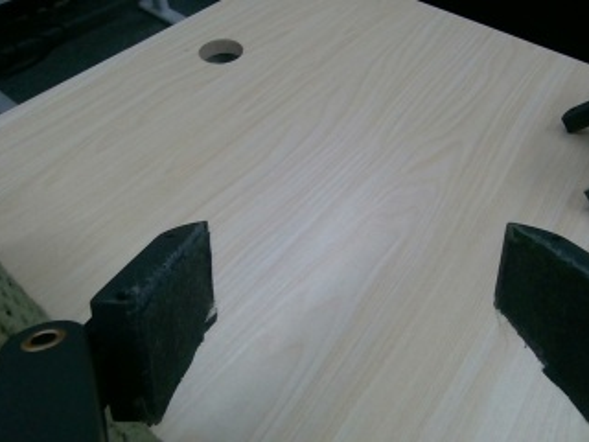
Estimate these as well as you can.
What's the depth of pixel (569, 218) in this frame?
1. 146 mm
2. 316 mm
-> 2.
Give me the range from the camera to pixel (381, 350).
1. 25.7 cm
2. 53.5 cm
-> 1.
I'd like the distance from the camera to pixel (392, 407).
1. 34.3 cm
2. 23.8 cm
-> 2.
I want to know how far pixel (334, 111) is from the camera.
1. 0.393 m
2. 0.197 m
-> 1.
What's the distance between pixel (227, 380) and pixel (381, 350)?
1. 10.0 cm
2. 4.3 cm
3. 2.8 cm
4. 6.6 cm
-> 1.
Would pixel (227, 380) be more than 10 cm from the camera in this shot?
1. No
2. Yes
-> 2.
